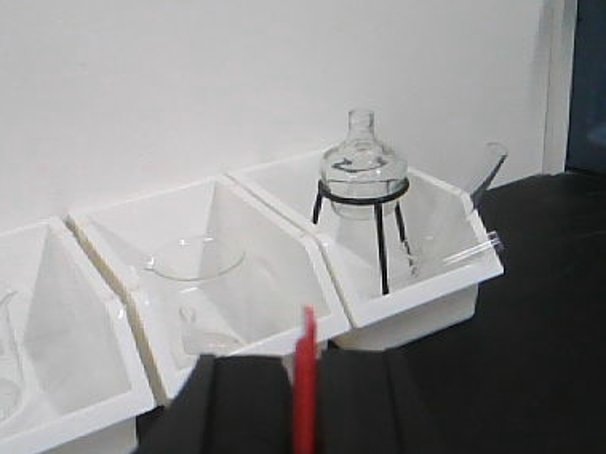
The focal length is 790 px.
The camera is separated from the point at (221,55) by 74 cm.
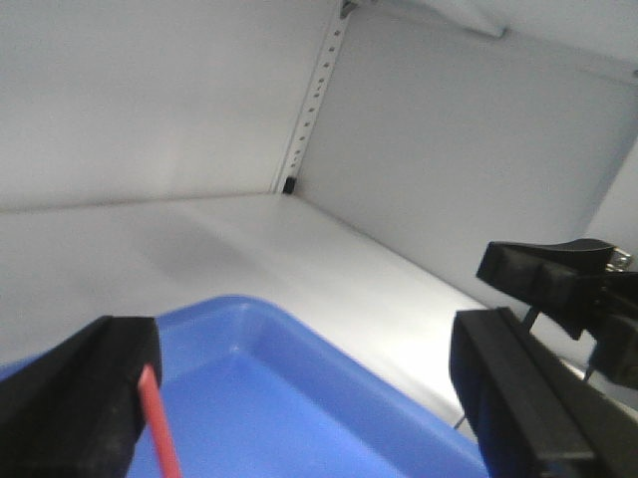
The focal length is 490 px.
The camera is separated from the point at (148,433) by 25 cm.
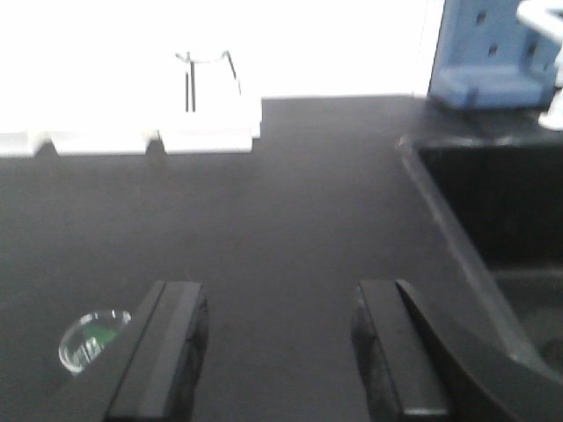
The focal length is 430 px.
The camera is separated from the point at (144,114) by 60 cm.
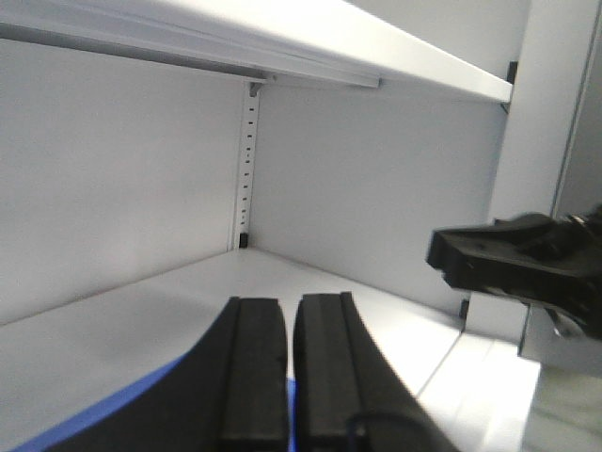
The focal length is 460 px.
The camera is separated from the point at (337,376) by 8 cm.
